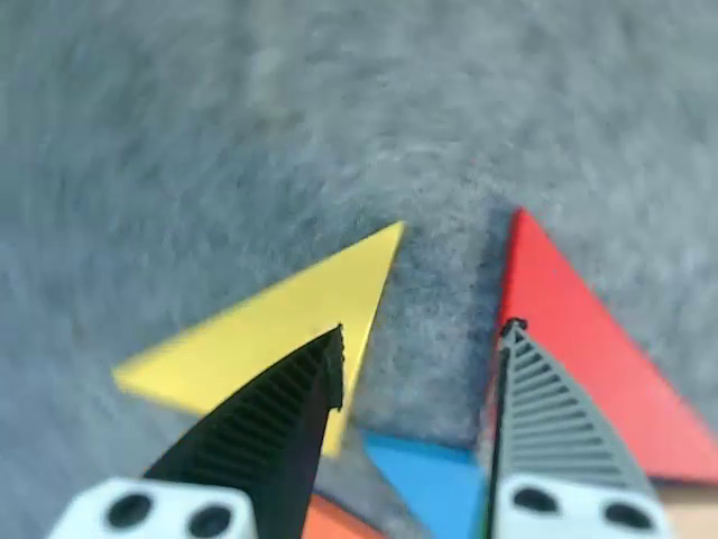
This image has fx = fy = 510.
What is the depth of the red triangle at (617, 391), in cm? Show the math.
Actual size: about 7.4 cm
Opposite edges: (508, 262), (692, 481)
Size in pixels = sqrt((692 - 508)^2 + (481 - 262)^2) = 286 px
Distance from the camera = focal length * actual size / size in pixels = 510 * 7.4 / 286 = 13.2 cm
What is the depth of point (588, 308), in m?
0.128
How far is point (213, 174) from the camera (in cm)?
14.3
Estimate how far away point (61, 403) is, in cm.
15.8
